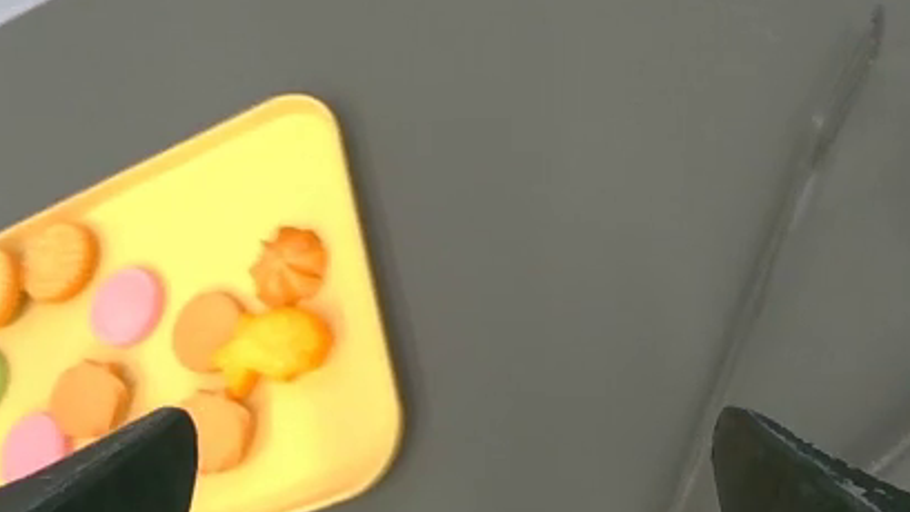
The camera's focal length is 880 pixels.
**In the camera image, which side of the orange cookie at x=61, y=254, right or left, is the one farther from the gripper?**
left

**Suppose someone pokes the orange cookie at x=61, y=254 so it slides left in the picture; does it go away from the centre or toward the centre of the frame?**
away from the centre

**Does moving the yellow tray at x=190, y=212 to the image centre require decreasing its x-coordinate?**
no

